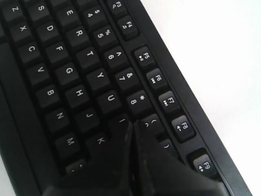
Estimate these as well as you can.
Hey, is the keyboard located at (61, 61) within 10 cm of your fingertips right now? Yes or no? Yes.
